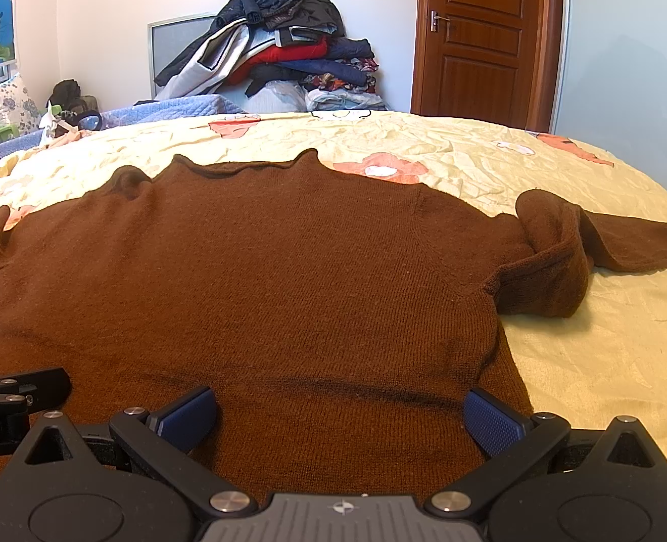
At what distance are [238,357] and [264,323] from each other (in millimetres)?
24

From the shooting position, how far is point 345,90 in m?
1.890

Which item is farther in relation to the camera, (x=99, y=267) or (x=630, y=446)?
(x=99, y=267)

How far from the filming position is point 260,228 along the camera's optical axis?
264 millimetres

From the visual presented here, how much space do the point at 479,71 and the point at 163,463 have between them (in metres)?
2.633

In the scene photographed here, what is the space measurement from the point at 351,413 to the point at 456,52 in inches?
99.37

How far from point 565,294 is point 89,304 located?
0.883 feet

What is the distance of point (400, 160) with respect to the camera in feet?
1.323

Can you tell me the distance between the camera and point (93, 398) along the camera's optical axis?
0.139 metres

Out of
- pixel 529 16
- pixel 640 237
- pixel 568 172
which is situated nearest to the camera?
pixel 640 237

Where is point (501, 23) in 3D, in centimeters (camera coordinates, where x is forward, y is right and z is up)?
(188.8, 106.6, 164.9)

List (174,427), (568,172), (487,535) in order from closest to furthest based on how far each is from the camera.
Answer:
(487,535) → (174,427) → (568,172)

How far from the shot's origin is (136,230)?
10.63 inches

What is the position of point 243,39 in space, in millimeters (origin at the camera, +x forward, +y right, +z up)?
(1633, -464, 1198)

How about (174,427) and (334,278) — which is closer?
(174,427)

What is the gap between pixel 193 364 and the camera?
0.515 feet

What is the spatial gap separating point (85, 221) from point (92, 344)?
181 mm

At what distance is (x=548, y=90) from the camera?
1.171 m

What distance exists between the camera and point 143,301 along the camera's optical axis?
196mm

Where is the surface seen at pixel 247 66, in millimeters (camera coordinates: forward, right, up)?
(1731, -449, 1079)

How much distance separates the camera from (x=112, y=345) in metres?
0.167

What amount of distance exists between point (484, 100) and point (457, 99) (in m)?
0.192

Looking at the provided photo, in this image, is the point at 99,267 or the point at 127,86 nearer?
the point at 99,267
